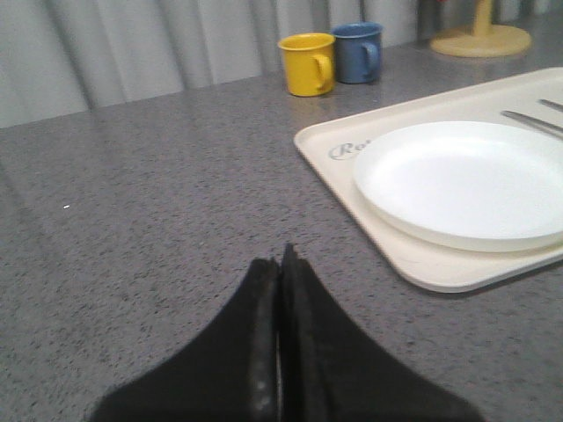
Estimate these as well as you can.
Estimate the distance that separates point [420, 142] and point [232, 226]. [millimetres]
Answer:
205 millimetres
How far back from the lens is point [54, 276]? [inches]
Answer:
13.3 inches
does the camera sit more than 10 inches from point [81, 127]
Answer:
Yes
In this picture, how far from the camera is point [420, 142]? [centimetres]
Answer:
42.8 centimetres
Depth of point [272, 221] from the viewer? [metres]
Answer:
0.364 metres
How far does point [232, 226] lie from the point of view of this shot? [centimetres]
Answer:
36.4 centimetres
